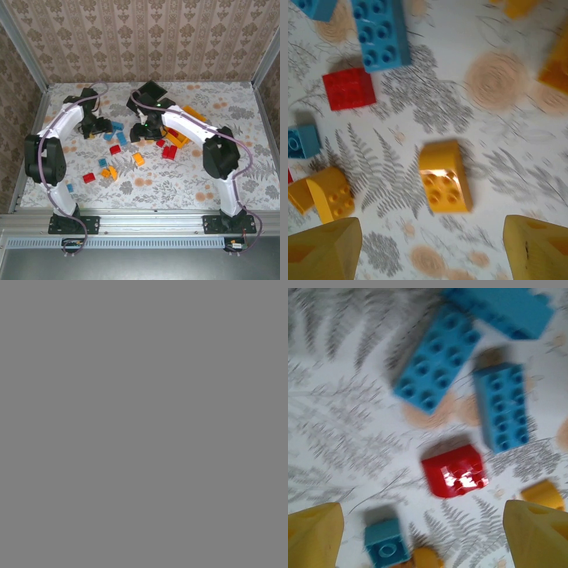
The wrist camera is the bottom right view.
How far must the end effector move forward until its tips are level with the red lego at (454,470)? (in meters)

I'd say 0.075 m.

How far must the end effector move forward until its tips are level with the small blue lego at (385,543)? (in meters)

I'd say 0.058 m.

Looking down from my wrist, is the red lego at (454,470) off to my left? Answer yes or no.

no

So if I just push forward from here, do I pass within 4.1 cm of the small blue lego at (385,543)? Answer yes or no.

no

